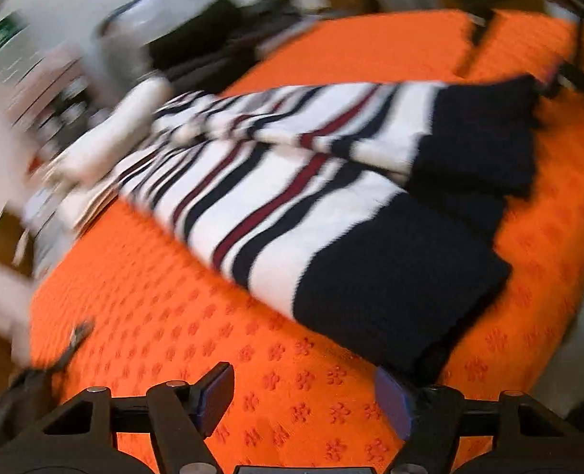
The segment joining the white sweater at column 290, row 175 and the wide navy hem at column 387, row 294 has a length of 13cm.
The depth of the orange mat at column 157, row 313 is 29cm.
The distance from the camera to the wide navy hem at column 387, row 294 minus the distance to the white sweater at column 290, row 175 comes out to -10cm.
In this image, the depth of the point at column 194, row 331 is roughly 25cm.
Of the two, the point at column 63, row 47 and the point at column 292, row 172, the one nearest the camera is the point at column 292, row 172.
